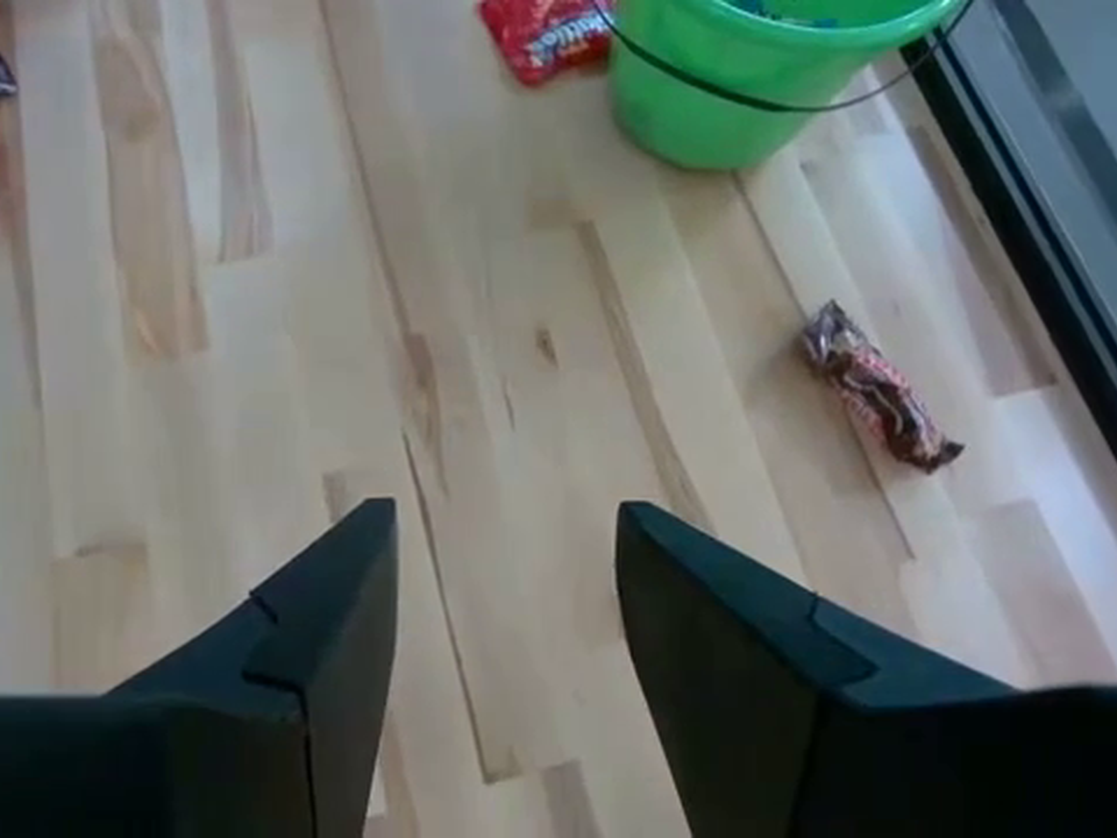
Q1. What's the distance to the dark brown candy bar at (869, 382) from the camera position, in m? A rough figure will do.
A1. 0.38 m

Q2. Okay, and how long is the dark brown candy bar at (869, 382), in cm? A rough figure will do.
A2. 9 cm

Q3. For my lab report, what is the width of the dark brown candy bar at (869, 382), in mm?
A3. 31 mm

